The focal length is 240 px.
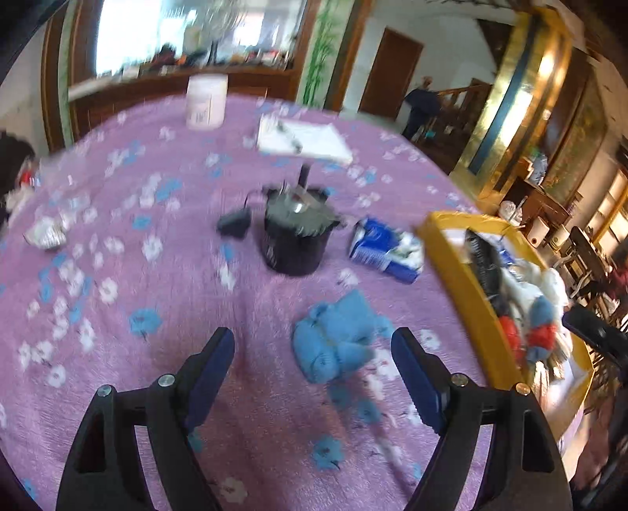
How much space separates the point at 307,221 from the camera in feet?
0.598

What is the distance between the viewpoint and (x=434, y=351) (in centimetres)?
18.8

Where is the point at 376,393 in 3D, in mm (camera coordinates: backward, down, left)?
(-155, 95, -46)

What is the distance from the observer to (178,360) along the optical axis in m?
0.139

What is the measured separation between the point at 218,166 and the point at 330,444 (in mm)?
351

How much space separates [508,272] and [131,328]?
1.361ft

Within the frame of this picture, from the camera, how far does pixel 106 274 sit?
0.510 ft

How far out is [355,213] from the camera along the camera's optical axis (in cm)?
29.9

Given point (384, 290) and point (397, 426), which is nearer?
point (397, 426)

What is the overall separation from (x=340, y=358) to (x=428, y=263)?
0.596 feet

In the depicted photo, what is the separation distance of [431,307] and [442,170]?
109.84 inches

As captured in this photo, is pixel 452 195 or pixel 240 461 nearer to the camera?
pixel 240 461

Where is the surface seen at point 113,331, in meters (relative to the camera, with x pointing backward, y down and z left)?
(-0.132, 0.051, 0.153)

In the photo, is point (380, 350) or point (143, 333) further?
point (380, 350)

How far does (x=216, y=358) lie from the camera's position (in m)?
0.088

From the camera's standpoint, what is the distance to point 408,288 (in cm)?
23.5

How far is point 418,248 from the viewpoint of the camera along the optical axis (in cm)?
24.4

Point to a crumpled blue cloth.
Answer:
(338, 342)
